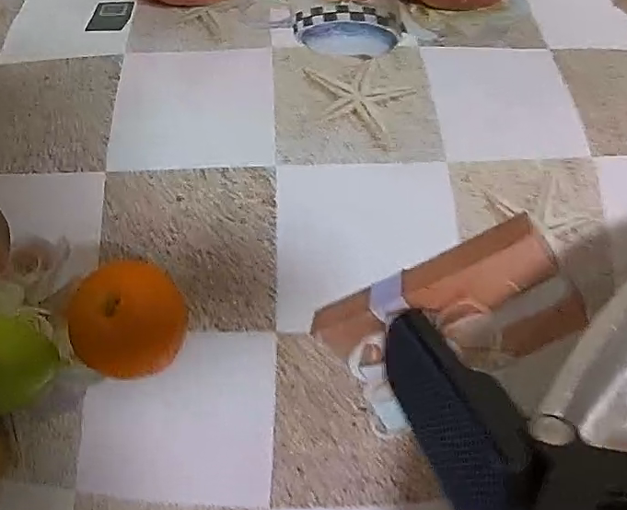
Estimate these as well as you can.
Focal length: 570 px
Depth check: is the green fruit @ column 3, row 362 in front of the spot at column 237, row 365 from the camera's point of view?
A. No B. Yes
B
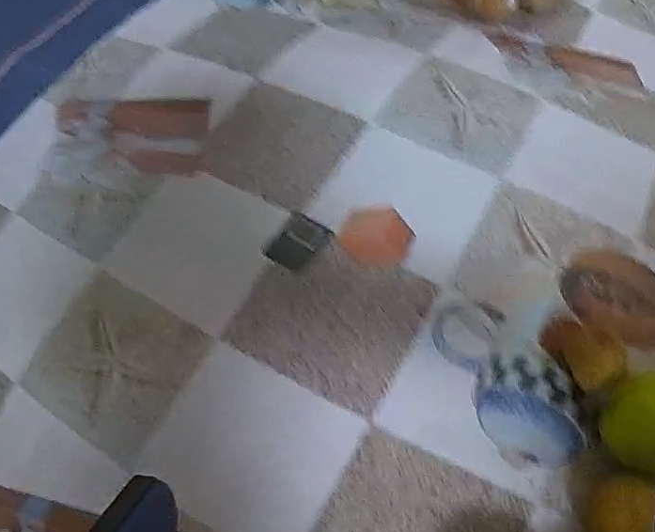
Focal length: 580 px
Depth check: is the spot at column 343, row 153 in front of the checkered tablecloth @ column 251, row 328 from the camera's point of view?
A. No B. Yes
A
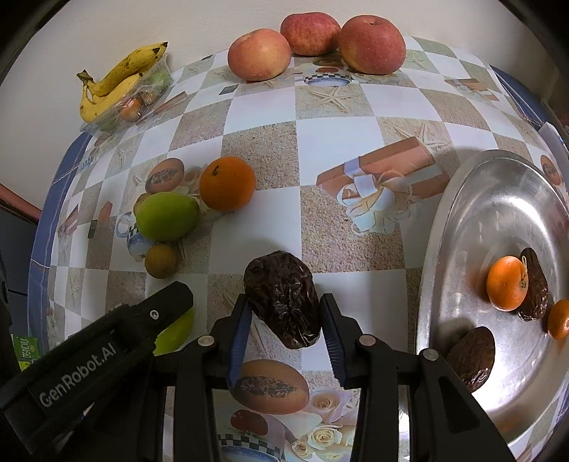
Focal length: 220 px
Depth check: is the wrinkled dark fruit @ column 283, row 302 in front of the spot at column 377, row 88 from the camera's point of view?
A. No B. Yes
B
